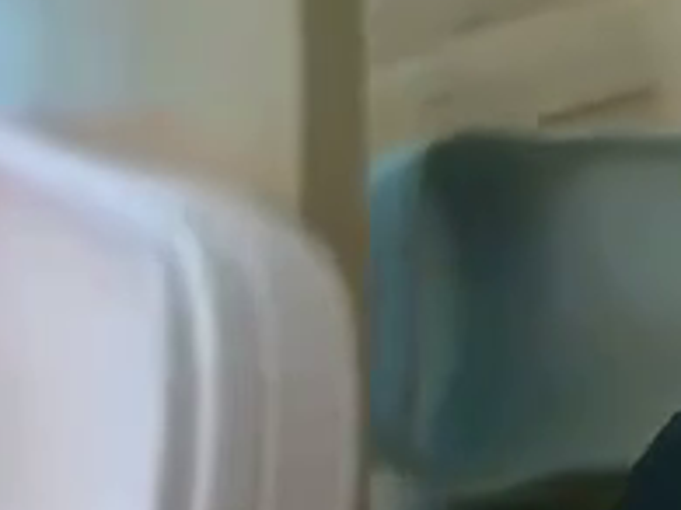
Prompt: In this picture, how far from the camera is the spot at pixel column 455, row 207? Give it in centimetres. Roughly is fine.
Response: 32 centimetres

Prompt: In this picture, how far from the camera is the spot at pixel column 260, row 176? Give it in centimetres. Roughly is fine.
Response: 19 centimetres

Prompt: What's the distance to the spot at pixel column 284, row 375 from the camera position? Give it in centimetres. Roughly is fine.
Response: 14 centimetres

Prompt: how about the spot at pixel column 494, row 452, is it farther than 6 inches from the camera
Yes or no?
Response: Yes

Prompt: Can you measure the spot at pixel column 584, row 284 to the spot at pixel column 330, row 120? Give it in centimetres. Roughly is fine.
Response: 13 centimetres

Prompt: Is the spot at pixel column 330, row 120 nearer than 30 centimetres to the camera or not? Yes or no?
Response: Yes

